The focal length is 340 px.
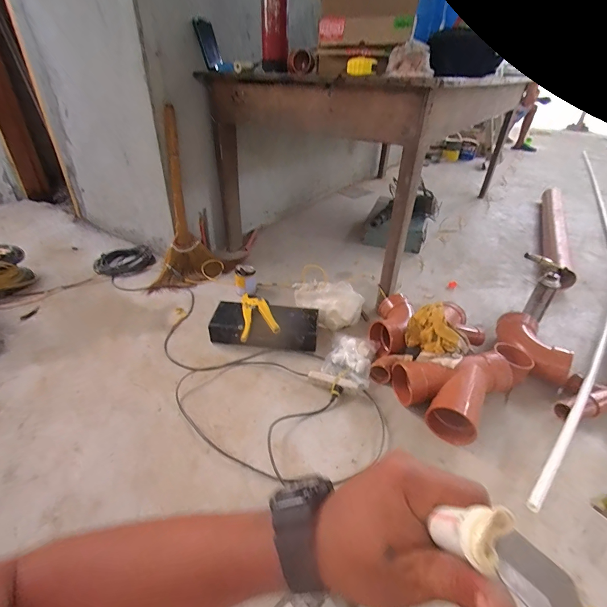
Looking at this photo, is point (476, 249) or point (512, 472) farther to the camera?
point (476, 249)

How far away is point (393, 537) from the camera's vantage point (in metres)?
0.20

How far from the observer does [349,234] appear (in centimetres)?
190.9

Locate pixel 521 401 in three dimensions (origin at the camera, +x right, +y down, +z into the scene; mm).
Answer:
(675, 301, 1094)

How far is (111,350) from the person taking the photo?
109.1 cm

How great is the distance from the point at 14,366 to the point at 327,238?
4.812 ft

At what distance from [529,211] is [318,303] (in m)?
1.97

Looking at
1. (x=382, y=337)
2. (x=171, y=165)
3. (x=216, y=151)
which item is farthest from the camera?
(x=216, y=151)

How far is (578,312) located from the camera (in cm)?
140.5

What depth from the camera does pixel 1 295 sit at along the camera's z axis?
128.8cm

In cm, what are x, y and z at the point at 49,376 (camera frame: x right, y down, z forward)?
(-76.5, 21.7, 98.3)

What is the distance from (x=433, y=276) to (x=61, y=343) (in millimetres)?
1511

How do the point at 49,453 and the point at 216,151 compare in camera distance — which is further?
the point at 216,151

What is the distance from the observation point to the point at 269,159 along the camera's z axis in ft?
5.45

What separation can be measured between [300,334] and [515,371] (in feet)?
2.09

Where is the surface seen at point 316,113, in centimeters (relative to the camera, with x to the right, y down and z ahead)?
(4.4, -68.9, 119.1)

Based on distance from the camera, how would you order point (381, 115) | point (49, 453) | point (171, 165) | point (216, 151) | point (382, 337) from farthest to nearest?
point (216, 151)
point (171, 165)
point (382, 337)
point (381, 115)
point (49, 453)

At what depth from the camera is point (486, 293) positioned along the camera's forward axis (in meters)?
1.50

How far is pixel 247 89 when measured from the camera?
47.50 inches

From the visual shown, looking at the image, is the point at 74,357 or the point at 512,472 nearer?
the point at 512,472

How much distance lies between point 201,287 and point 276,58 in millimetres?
903

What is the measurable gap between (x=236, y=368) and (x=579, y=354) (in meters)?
1.17

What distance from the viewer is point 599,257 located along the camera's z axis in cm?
176.6
